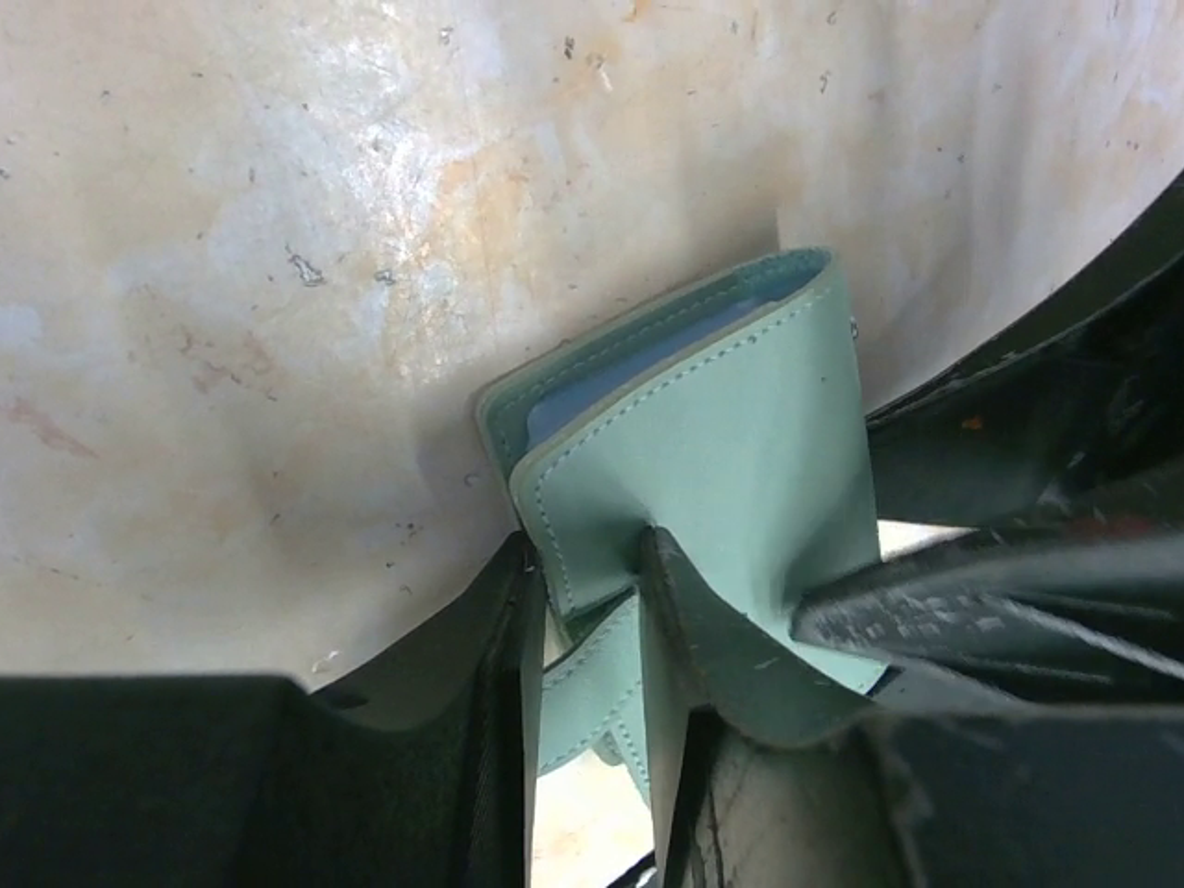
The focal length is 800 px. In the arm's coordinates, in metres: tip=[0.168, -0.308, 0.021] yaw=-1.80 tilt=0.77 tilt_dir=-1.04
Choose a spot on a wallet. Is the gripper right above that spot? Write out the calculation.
Wallet: at (678, 426)
Spot straight below the gripper: (590, 548)
Error right in the picture ≈ 0.011 m
Error up in the picture ≈ 0.025 m
Picture right, in the arm's axes = (cos(yaw), sin(yaw)) = (cos(-1.80), sin(-1.80)) = (-0.227, -0.974)
Picture up, in the arm's axes = (-sin(yaw), cos(yaw)) = (0.974, -0.227)
Move = error right · picture right + error up · picture up = 0.011 · (-0.227, -0.974) + 0.025 · (0.974, -0.227) = (0.022, -0.016) m
New position = tip + move = (0.168, -0.308) + (0.022, -0.016) = (0.190, -0.324) m
Length of the move = √(0.022² + (-0.016)²) = 0.027 m
Lined up (within 0.02 m)? 0.027 ≥ 0.02, so no
